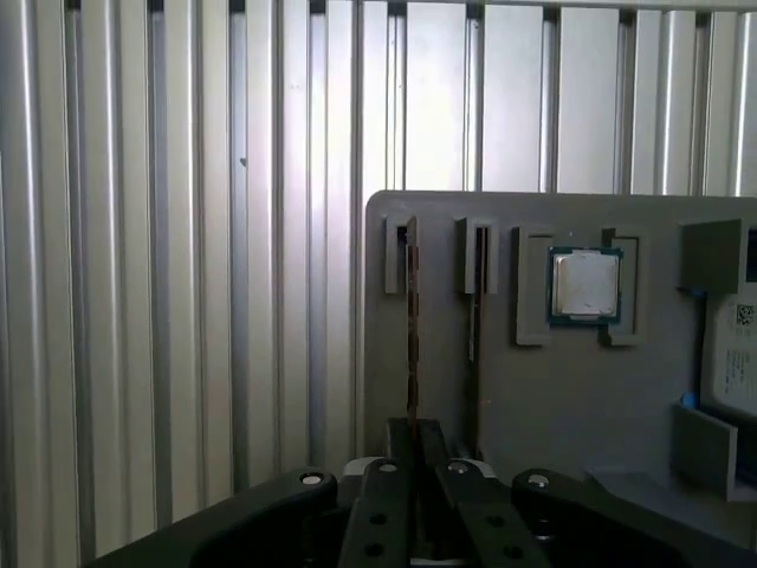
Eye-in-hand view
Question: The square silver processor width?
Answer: I'd say 1.3 in.

